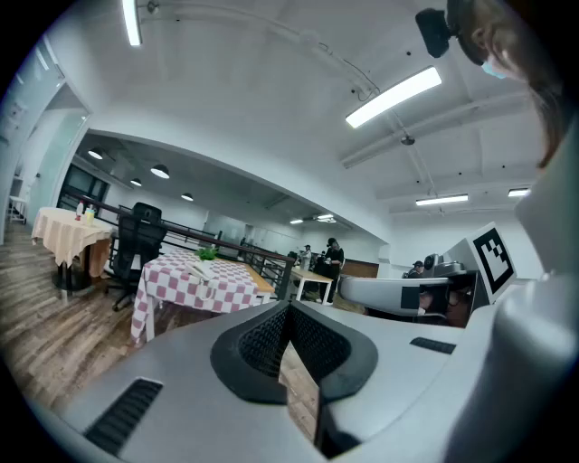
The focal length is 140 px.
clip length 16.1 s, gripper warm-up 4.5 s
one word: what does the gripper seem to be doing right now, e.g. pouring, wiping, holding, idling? idling
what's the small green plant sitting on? the table with the checkered cloth
So how far away from us is point (284, 288) in this picture? approximately 232 centimetres
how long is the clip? 16.1 s
dist the spot at pixel (204, 269) to point (166, 217)? approximately 650 centimetres
Is point (349, 260) further back in the scene than the spot at pixel (204, 269)? yep
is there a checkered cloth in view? yes, there is
